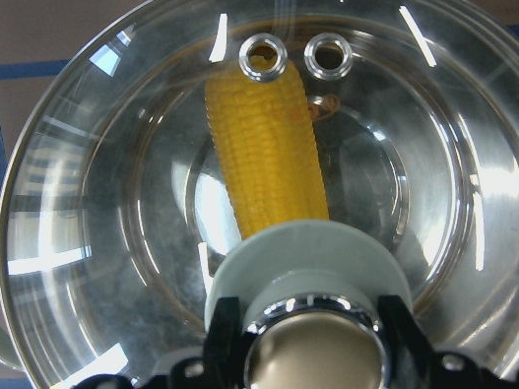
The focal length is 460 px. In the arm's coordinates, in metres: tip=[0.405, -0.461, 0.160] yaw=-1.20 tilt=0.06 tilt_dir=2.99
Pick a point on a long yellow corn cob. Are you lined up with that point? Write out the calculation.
Long yellow corn cob: pixel (259, 122)
Spot straight below the gripper: (308, 320)
Error right in the image ~ -0.019 m
Error up in the image ~ 0.064 m
Image right, in the arm's axes = (cos(yaw), sin(yaw)) = (cos(-1.20), sin(-1.20)) = (0.362, -0.932)
Image up, in the arm's axes = (-sin(yaw), cos(yaw)) = (0.932, 0.362)
Move = error right * image right + error up * image up = -0.019 * (0.362, -0.932) + 0.064 * (0.932, 0.362) = (0.053, 0.041) m
Goal = tip + move = (0.405, -0.461) + (0.053, 0.041) = (0.458, -0.420) m
Distance to move = sqrt(0.053**2 + 0.041**2) = 0.067 m
Lined up (within 0.02 m)? 0.067 >= 0.02, so no
